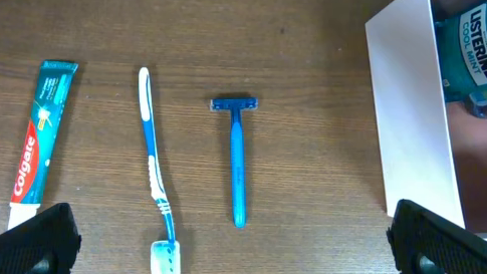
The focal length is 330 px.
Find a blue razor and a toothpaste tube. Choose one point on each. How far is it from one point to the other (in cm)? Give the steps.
Blue razor: at (234, 104), depth ≈ 29.7 cm
Toothpaste tube: at (56, 71), depth ≈ 28.7 cm
Difference across the image ≈ 16.0 cm
Depth difference = 29.7 − 28.7 = 1.0 cm
Total distance = √(difference across the image² + depth difference²) = √(16.0² + 1.0²) = 16.0 cm
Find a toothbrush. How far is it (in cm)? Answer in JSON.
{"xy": [166, 248], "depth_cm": 27.3}
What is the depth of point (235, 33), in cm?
31.8
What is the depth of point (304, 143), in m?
0.307
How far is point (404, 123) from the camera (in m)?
0.265
